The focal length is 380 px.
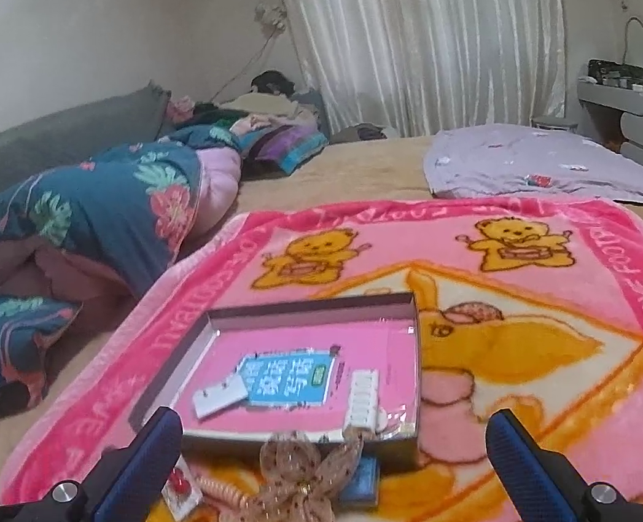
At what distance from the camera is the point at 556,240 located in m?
0.574

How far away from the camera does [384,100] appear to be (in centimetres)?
261.9

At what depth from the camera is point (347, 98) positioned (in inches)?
106.15

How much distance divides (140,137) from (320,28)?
1567mm

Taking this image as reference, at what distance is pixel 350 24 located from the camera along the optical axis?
2.398 meters

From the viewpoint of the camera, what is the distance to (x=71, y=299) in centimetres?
64.2

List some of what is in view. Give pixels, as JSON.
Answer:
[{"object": "tan bed", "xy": [373, 163]}]

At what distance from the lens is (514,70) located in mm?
2262

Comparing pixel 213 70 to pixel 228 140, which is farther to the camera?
pixel 213 70

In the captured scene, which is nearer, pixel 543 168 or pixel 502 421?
pixel 502 421

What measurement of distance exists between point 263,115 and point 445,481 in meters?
2.217

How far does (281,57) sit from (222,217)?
219.5 centimetres

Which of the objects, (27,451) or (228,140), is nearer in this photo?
(27,451)

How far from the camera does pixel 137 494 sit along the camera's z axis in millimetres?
74

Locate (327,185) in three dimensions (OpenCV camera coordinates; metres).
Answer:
(0.018, -0.237, 1.173)

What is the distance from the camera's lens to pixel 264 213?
2.927 ft

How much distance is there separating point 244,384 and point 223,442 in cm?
11.4

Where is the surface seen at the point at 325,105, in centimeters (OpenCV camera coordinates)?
(2.1, -119.2, 270.7)
